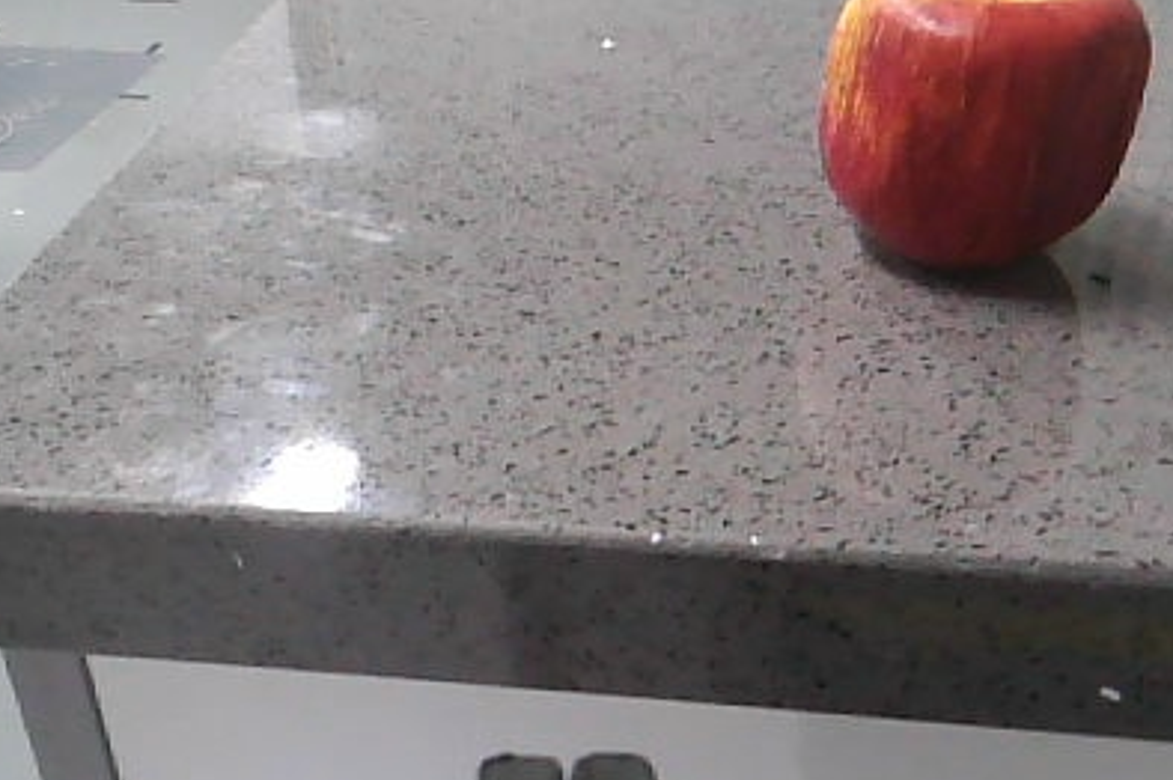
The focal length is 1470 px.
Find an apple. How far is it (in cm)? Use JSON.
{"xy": [986, 96], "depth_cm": 30.7}
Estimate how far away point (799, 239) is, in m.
0.363
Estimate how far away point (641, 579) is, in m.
0.266
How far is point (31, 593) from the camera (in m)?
0.289
